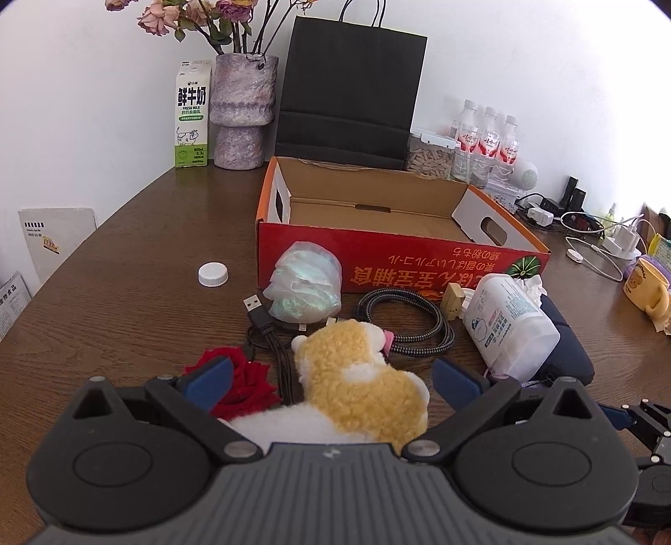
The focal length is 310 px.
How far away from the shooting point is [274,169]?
15.47 inches

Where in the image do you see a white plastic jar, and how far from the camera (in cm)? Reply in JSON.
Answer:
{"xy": [508, 323], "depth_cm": 21.8}

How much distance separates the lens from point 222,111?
0.508 m

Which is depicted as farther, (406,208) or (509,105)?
(509,105)

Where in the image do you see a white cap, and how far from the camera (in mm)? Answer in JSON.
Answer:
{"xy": [213, 275], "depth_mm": 286}

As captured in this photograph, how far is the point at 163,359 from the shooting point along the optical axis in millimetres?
209

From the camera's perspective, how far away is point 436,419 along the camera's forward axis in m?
0.202

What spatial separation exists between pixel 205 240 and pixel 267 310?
164mm

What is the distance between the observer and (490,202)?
0.431 meters

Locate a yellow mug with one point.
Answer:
[648,289]

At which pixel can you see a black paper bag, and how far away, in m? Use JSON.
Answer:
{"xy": [348, 84], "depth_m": 0.502}

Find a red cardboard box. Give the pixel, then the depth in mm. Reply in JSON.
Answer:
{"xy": [403, 260], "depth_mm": 286}

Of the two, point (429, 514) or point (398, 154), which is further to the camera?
point (398, 154)

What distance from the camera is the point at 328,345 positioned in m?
0.182

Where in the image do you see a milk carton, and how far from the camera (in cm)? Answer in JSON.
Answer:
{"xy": [191, 122], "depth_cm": 53.4}

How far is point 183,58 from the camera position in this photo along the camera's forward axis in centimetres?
52.3

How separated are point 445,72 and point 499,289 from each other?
598mm

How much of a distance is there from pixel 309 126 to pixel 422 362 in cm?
48.5

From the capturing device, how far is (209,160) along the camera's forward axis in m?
0.628

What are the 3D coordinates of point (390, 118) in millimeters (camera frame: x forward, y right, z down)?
(536, 110, -311)

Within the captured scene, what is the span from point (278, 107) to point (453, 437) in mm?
667

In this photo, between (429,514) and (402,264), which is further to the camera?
(402,264)

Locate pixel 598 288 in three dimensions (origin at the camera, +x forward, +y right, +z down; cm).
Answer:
(42.3, 48.9, 1.4)
